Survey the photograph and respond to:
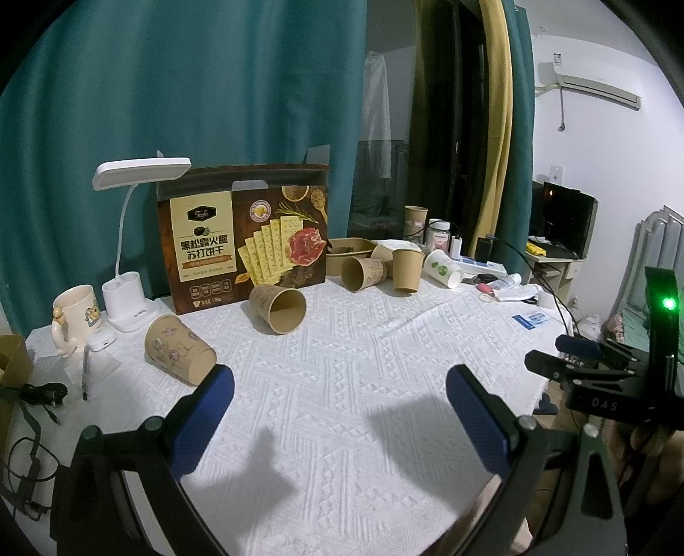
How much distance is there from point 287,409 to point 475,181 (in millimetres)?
1226

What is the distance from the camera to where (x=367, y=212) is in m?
1.509

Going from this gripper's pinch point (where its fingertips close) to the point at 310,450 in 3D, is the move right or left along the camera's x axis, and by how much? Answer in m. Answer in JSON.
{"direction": "left", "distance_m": 0.028}

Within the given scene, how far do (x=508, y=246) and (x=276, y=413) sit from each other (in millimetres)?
1204

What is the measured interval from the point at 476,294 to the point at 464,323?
0.148 meters

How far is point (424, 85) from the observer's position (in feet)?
3.395

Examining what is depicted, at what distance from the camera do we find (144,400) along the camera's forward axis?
24.6 cm

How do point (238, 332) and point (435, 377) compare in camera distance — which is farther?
point (238, 332)

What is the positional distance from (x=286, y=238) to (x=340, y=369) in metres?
0.280

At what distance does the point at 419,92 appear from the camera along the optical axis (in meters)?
1.072

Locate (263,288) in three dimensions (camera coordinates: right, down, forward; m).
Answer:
(-0.126, -0.005, 0.428)

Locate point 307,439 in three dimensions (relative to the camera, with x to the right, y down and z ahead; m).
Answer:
(-0.033, 0.156, 0.245)

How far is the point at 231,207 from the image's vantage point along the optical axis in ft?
1.364

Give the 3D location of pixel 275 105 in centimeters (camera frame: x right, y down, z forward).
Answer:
(-14.6, -42.8, 48.0)

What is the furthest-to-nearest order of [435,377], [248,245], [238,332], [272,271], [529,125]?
1. [529,125]
2. [272,271]
3. [248,245]
4. [238,332]
5. [435,377]

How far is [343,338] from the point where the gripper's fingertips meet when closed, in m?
0.287

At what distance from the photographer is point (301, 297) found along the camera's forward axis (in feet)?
1.389

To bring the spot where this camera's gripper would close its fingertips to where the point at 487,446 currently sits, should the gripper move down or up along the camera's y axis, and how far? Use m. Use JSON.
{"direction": "down", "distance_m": 0.018}

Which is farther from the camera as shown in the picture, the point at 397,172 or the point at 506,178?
the point at 397,172

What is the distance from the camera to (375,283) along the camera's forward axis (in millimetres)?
582

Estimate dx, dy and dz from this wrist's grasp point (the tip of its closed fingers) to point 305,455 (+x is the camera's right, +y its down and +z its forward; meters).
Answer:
(-0.034, 0.130, 0.096)

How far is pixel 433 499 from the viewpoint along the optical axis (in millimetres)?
179

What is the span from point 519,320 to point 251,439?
0.540 m

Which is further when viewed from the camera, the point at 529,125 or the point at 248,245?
the point at 529,125

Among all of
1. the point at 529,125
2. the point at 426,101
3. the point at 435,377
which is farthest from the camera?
the point at 426,101

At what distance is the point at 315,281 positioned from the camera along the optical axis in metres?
0.581

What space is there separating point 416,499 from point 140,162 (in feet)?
1.592
